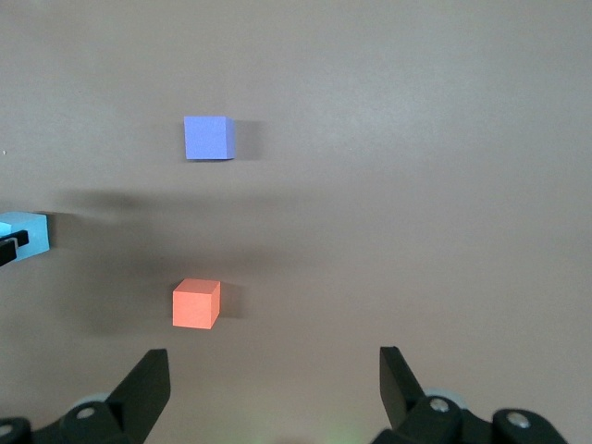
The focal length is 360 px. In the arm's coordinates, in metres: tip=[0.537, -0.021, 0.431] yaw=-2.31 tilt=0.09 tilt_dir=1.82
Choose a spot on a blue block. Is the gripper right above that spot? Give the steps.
Blue block: at (208, 134)
Where the gripper would land: (302, 209)
Offset right in the picture ≈ -0.131 m
Offset up in the picture ≈ 0.119 m
Picture right, in the arm's axes = (cos(yaw), sin(yaw)) = (cos(-2.31), sin(-2.31)) = (-0.674, -0.739)
Picture up, in the arm's axes = (-sin(yaw), cos(yaw)) = (0.739, -0.674)
Move = offset right × picture right + offset up × picture up = -0.131 × (-0.674, -0.739) + 0.119 × (0.739, -0.674) = (0.176, 0.017) m
New position = tip + move = (0.537, -0.021) + (0.176, 0.017) = (0.713, -0.004) m
Length of the move = √(0.176² + 0.017²) = 0.177 m
Lined up (within 0.02 m)? 0.177 ≥ 0.02, so no
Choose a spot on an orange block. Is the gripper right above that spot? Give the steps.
Orange block: at (196, 296)
Where the gripper would land: (302, 209)
Offset right in the picture ≈ -0.165 m
Offset up in the picture ≈ -0.129 m
Picture right, in the arm's axes = (cos(yaw), sin(yaw)) = (cos(-2.31), sin(-2.31)) = (-0.674, -0.739)
Picture up, in the arm's axes = (-sin(yaw), cos(yaw)) = (0.739, -0.674)
Move = offset right × picture right + offset up × picture up = -0.165 × (-0.674, -0.739) + (-0.129) × (0.739, -0.674) = (0.016, 0.209) m
New position = tip + move = (0.537, -0.021) + (0.016, 0.209) = (0.553, 0.188) m
Length of the move = √(0.016² + 0.209²) = 0.210 m
Lined up (within 0.02 m)? 0.210 ≥ 0.02, so no
